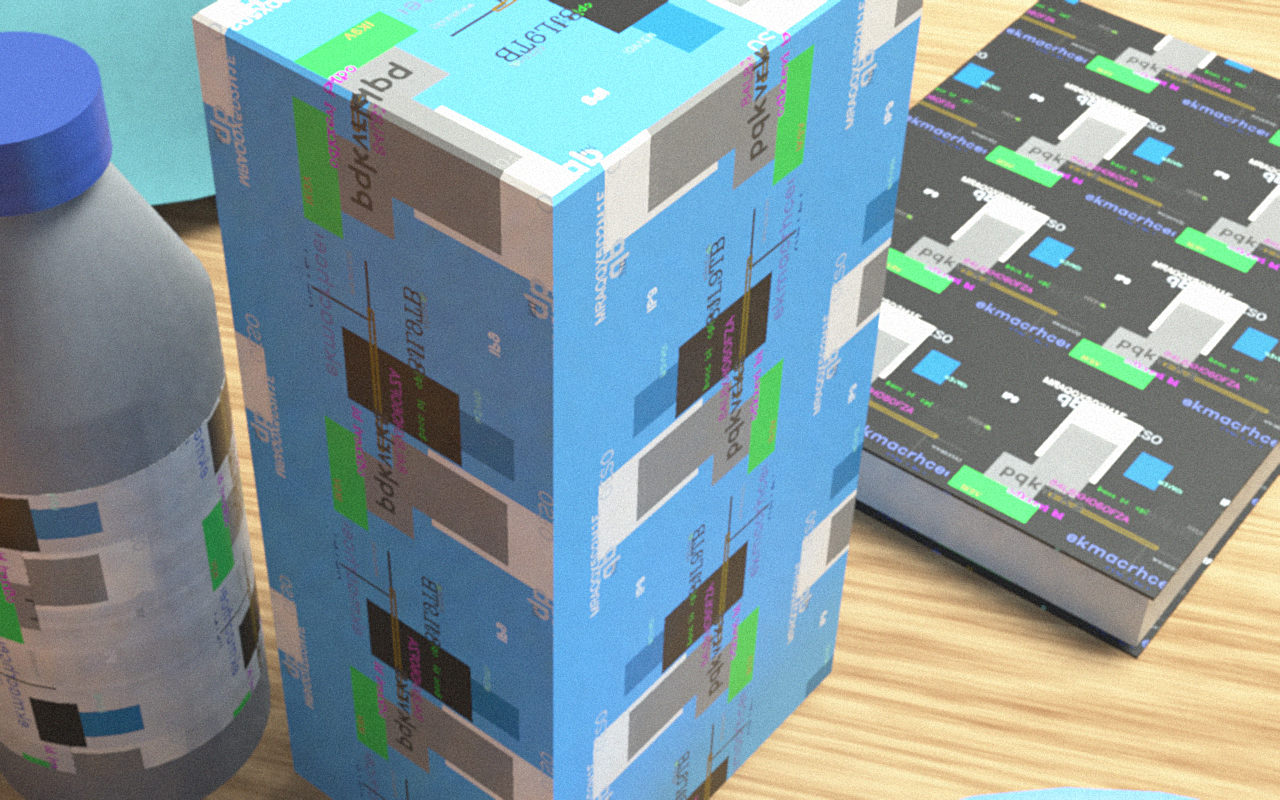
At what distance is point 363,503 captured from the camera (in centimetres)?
33.3

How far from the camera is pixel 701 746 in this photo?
38.8cm

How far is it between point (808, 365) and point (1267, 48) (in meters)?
0.31

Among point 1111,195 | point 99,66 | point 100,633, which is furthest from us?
point 99,66

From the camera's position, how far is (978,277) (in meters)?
0.49

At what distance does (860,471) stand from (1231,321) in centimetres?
9.7

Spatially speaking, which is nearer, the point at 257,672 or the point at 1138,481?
the point at 257,672

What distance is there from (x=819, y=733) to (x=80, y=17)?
310 mm

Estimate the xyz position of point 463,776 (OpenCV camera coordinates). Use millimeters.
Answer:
(-30, 64, 362)

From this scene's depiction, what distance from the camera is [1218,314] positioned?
0.49m

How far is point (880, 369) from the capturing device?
0.47 meters

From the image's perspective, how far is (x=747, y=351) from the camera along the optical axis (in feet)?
1.07

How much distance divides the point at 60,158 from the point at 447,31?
0.07m

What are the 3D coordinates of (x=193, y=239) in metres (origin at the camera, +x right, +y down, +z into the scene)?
(-0.111, -0.040, 0.526)

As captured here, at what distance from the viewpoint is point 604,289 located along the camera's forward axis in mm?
282

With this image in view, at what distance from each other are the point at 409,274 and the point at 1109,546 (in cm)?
19.5

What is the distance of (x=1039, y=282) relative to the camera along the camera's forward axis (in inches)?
19.38

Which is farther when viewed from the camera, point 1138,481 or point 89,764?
point 1138,481

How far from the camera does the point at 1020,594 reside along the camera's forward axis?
44.5 centimetres

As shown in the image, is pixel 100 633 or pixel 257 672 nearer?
pixel 100 633

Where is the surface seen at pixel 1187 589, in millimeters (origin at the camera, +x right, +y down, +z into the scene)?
(115, 40, 447)

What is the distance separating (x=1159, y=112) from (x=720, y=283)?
10.66 inches

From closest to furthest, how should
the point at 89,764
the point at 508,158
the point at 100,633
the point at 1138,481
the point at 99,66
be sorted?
1. the point at 508,158
2. the point at 100,633
3. the point at 89,764
4. the point at 1138,481
5. the point at 99,66
